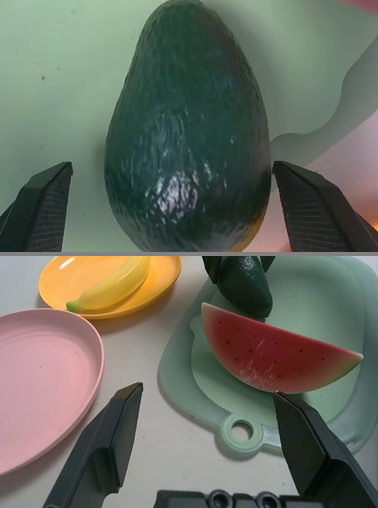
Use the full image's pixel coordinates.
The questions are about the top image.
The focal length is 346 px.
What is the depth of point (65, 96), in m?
0.150
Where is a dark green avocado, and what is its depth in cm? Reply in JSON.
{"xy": [186, 162], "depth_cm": 10.0}
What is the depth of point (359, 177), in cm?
17.3
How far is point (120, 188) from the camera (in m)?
0.113
